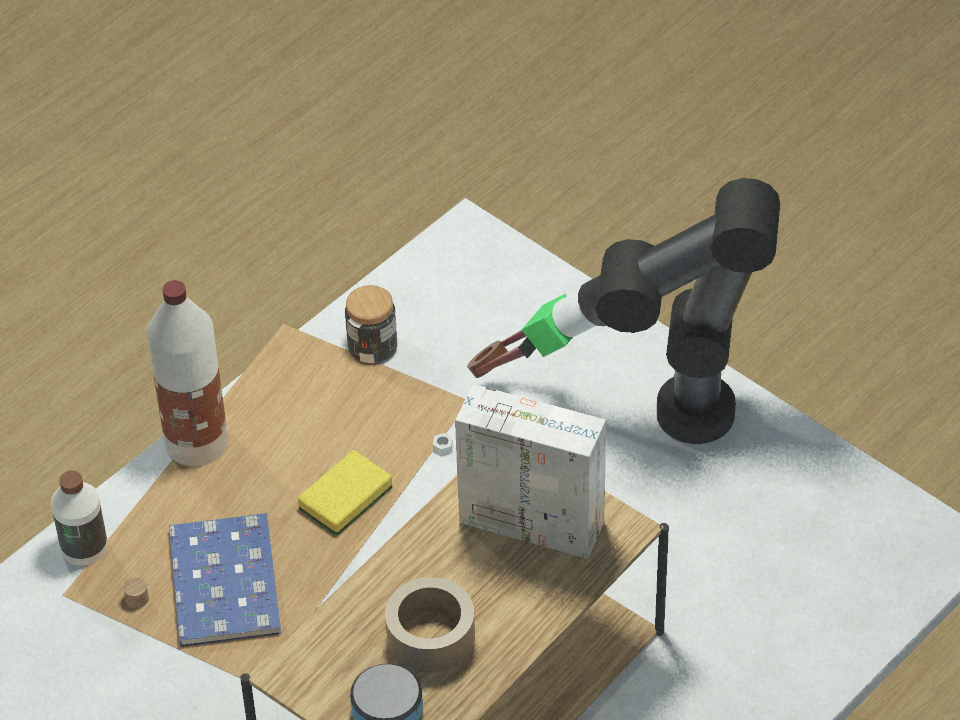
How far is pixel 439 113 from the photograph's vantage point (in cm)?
574.4

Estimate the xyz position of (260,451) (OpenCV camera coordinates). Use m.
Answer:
(-0.303, 0.126, 3.944)

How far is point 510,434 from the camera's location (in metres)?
3.41

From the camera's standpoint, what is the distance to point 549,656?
3694 millimetres

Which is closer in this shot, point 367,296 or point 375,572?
point 375,572

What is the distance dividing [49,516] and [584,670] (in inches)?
65.62

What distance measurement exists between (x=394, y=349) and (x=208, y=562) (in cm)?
44.7

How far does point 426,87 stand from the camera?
5796 millimetres

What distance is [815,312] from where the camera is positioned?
17.596 feet

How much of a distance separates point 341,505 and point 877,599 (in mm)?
724

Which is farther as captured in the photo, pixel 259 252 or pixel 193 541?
pixel 259 252

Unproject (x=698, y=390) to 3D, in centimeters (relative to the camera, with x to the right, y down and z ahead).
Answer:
(29.7, 4.1, 388.4)

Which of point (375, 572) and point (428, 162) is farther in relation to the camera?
point (428, 162)

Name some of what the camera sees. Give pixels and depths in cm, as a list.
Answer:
- book (224, 580): 377.9 cm

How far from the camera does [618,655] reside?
3.69 metres

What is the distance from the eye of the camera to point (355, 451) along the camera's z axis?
12.816ft

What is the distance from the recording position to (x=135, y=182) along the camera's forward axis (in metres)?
5.63

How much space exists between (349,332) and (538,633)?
0.72m
